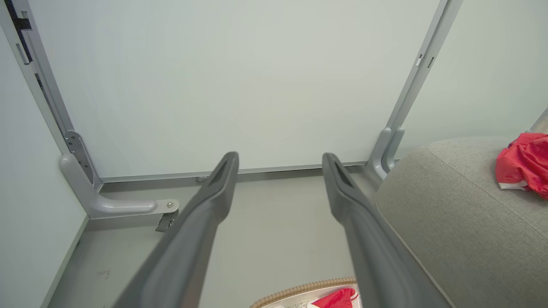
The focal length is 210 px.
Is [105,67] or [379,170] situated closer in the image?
[105,67]

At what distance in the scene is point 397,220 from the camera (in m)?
0.521

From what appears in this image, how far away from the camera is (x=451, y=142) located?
0.505 m

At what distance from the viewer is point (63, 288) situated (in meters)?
0.422

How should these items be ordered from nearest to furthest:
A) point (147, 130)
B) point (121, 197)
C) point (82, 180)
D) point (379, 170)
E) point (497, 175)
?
point (497, 175), point (82, 180), point (147, 130), point (121, 197), point (379, 170)

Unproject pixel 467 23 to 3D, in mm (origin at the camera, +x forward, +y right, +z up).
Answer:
(618, 604, 388)

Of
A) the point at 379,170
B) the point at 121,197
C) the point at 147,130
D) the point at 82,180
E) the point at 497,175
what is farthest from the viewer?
the point at 379,170

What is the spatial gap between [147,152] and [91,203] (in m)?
0.180

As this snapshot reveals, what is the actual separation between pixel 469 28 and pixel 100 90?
106.6 cm

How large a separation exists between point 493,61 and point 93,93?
1.272 m

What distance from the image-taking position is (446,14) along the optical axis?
0.590 metres

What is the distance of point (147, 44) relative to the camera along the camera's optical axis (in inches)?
17.43

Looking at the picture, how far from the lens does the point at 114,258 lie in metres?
0.494

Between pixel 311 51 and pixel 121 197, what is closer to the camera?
pixel 311 51

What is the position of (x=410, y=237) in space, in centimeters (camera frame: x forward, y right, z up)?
(48.5, 32.2, -21.5)

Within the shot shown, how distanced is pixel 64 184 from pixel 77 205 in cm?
6.7

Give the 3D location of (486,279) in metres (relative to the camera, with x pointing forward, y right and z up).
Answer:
(0.338, 0.371, -0.234)

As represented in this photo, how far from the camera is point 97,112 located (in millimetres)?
490

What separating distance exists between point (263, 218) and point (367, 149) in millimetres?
485

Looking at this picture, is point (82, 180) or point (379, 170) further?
point (379, 170)

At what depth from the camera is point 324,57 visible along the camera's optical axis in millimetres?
569

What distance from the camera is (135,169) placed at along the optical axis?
60.3 cm

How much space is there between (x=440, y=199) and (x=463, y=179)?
59mm
